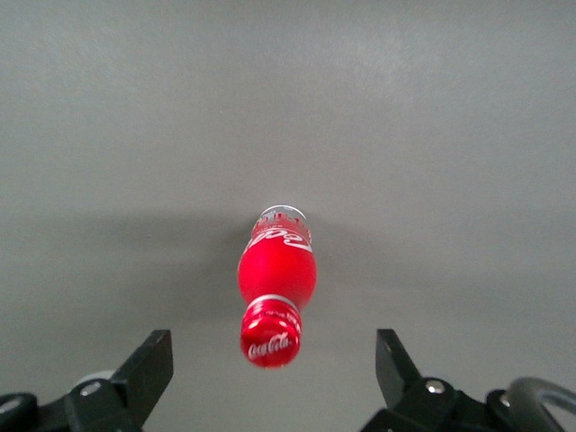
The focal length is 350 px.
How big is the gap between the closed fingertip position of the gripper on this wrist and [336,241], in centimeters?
17.6

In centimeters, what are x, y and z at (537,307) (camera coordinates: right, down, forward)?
(24.3, 9.0, 34.0)

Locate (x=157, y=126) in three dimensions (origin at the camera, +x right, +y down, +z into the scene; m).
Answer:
(-0.116, -0.077, 0.296)

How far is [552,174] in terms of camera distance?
12.25 inches

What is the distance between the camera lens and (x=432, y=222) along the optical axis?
0.319 metres

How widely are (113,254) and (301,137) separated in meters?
0.203

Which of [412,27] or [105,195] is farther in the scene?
[105,195]

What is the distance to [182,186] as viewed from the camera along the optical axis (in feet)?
1.010

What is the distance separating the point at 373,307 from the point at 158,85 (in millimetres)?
280

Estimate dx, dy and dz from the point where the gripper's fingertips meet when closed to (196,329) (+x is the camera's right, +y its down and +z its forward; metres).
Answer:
(-0.084, 0.058, 0.183)

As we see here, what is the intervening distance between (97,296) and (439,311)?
33.2cm

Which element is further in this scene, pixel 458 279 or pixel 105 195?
pixel 458 279

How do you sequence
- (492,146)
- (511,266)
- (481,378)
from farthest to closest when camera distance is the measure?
1. (481,378)
2. (511,266)
3. (492,146)

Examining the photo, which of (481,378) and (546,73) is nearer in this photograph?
(546,73)

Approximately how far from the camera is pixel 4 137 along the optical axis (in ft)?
0.972

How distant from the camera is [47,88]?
28.8 centimetres

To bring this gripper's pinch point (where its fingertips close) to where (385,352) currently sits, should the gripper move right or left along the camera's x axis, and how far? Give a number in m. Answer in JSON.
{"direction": "right", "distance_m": 0.041}

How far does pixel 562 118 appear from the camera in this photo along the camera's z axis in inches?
11.81

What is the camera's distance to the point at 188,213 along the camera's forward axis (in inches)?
12.33

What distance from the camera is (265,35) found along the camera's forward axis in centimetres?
28.1

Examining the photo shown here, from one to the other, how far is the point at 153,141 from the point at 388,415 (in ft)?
0.935

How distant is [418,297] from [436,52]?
0.221 metres

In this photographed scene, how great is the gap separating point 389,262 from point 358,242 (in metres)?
0.036

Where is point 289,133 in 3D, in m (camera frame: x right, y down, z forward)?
(-0.002, -0.072, 0.300)

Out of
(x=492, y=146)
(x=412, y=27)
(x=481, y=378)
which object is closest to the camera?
(x=412, y=27)

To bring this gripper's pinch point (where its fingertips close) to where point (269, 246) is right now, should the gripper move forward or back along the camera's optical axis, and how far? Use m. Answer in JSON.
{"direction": "forward", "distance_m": 0.037}

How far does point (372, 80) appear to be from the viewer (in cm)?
29.1
